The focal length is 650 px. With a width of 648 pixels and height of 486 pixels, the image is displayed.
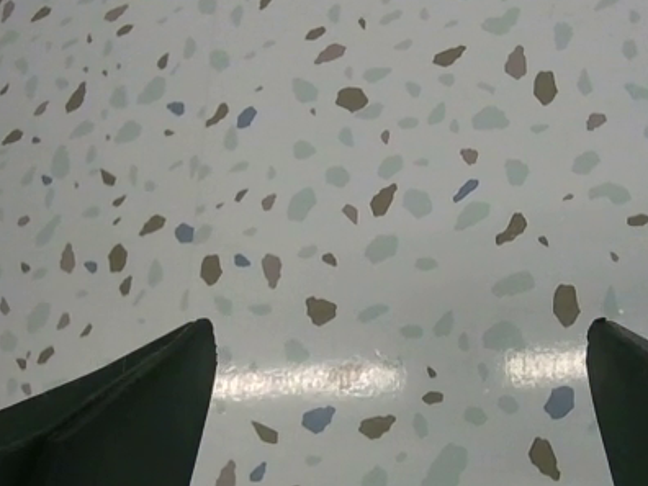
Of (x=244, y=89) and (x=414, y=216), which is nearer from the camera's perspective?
(x=414, y=216)

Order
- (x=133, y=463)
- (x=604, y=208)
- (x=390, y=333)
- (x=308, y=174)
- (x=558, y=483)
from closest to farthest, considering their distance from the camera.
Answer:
(x=133, y=463), (x=558, y=483), (x=604, y=208), (x=390, y=333), (x=308, y=174)

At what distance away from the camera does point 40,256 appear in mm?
449

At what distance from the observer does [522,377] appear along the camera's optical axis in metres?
0.291

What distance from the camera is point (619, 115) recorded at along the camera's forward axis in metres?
0.310

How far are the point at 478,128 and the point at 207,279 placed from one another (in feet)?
0.581

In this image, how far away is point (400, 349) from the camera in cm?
32.1

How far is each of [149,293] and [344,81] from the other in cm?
17.2

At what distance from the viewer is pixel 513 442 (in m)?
0.283

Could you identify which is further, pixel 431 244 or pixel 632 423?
pixel 431 244

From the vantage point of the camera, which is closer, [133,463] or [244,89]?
[133,463]

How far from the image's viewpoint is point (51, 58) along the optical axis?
0.511m

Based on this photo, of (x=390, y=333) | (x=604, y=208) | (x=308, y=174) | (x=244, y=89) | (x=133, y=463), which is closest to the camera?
(x=133, y=463)

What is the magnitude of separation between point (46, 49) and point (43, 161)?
0.321 feet

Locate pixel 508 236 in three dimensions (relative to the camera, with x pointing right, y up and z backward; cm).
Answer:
(9.2, 0.3, -31.5)

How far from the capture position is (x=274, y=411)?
1.116ft

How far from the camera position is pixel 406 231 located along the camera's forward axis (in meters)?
0.340

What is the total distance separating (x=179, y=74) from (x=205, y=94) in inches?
1.19

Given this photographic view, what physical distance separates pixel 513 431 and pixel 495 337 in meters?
0.044

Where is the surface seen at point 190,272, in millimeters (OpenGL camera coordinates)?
(-77, -18, -392)

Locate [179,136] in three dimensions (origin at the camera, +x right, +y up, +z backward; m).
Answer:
(-0.092, 0.068, -0.431)

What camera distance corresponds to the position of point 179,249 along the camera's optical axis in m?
0.401

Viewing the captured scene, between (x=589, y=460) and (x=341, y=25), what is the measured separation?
0.945 feet
